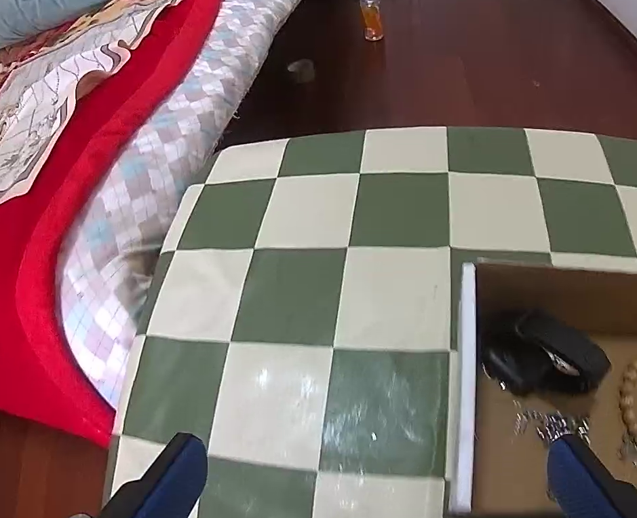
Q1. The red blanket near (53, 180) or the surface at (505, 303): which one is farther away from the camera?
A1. red blanket near (53, 180)

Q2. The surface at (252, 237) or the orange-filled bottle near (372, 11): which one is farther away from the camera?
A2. orange-filled bottle near (372, 11)

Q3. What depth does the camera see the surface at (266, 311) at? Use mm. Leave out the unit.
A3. 294

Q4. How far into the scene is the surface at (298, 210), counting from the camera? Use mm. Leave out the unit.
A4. 345

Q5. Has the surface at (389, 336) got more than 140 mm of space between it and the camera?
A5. Yep

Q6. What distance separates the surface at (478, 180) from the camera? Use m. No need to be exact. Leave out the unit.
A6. 0.32

